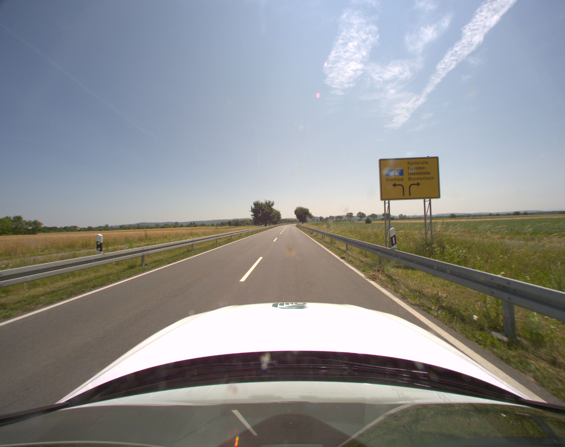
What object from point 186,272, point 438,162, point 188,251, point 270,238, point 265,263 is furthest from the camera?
point 270,238

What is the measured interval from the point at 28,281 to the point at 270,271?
17.5ft

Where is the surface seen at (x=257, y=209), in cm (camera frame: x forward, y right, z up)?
(7094, -971, 431)

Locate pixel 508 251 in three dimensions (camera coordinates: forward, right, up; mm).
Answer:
(5395, 5674, -728)

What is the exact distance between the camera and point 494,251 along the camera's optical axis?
5770 millimetres

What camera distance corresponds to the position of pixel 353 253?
989 centimetres

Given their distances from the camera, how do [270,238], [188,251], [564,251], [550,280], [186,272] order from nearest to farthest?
1. [550,280]
2. [564,251]
3. [186,272]
4. [188,251]
5. [270,238]

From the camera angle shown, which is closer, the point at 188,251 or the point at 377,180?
the point at 377,180

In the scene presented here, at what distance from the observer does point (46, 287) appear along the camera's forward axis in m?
5.57

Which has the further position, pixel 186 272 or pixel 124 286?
pixel 186 272

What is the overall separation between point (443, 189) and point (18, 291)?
1407 centimetres

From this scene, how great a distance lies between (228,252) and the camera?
1125cm

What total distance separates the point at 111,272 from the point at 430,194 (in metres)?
12.1

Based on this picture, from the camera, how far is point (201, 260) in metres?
8.92

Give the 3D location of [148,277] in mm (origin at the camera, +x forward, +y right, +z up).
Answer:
(6176, -4043, -1599)

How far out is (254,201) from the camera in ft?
239

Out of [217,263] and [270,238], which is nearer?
[217,263]

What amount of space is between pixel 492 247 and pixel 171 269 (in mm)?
10065

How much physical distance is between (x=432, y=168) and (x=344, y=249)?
5.24 meters

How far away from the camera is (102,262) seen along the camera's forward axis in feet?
19.8

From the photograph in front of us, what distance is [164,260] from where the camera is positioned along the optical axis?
8823 mm

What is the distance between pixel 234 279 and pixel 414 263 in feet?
14.7

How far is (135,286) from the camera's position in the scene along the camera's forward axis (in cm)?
532
